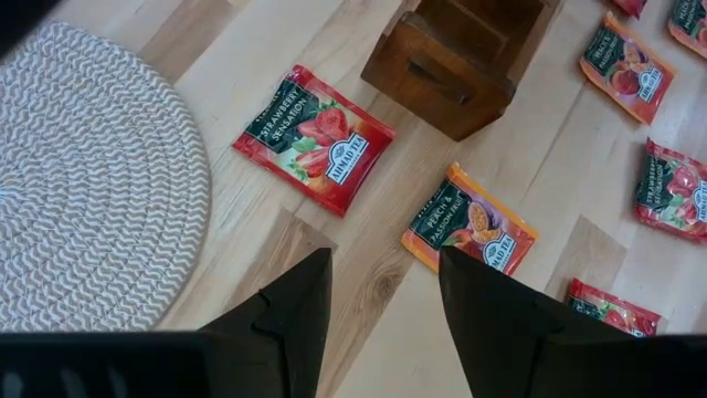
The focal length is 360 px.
Prompt: Would a coin placed midway between the orange sachet located at [470, 227] and the red strawberry sachet located at [315, 138] be on the left of the red strawberry sachet located at [315, 138] in the photo?
Response: no

Prompt: Which side of the orange sachet located at [470, 227], right or left as the camera sees it, would you poke so that it slides farther from the red strawberry sachet located at [315, 138]?
Response: left

